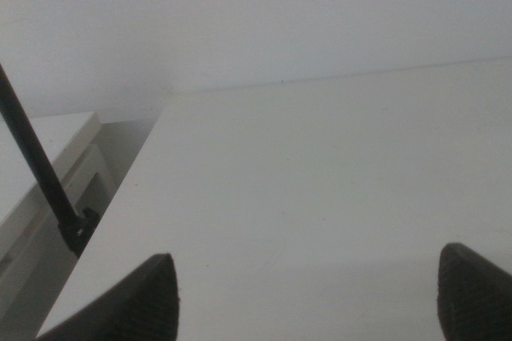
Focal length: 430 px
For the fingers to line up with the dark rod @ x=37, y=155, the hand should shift 27.0 centimetres to the left.
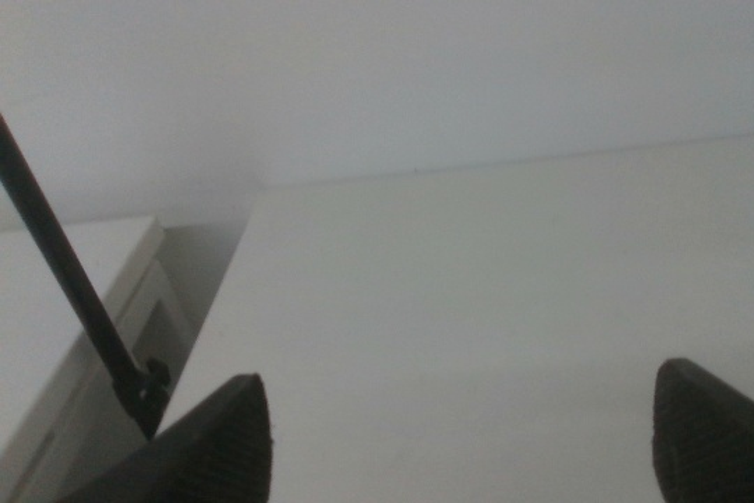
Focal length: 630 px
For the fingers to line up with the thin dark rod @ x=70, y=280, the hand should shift 28.0 centimetres to the left.
